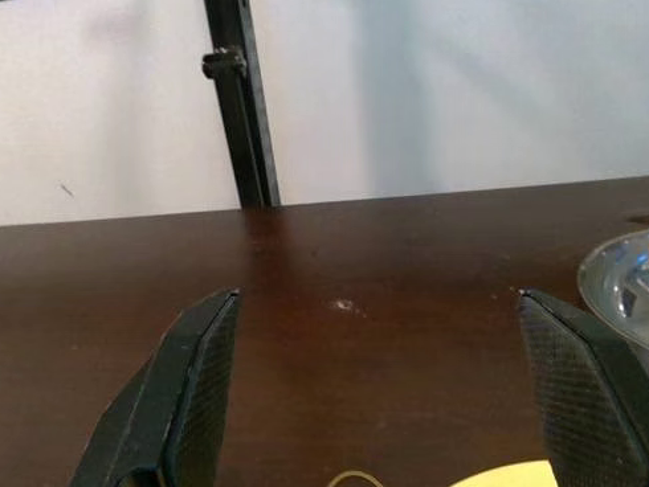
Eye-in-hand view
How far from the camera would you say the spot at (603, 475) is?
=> roughly 7.6 cm
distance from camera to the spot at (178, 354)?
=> roughly 8.3 cm
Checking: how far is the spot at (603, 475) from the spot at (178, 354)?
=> roughly 6.4 cm
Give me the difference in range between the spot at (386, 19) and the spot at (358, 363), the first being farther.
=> roughly 36.9 cm
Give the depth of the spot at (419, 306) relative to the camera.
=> roughly 42.3 cm
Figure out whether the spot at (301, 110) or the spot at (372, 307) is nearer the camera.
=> the spot at (372, 307)
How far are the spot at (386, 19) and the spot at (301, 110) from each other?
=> roughly 17.8 cm
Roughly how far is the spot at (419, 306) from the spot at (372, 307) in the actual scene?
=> roughly 3.7 cm
